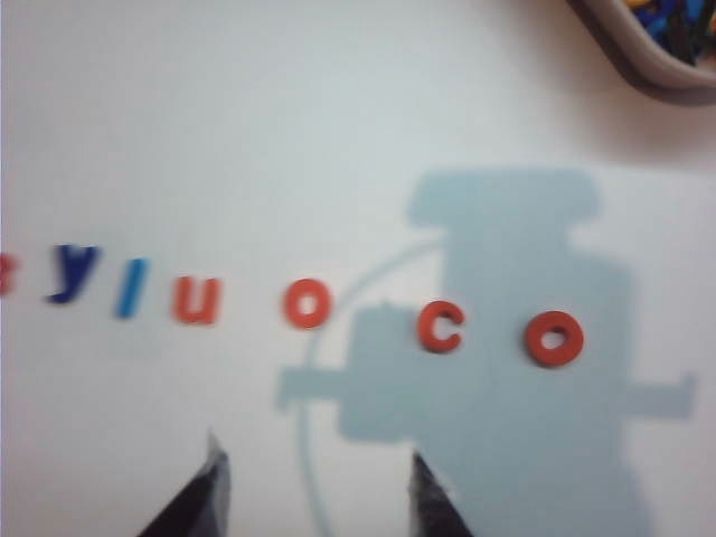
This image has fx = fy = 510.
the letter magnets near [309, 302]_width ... 0.025 m
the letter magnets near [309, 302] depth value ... 0.260 m
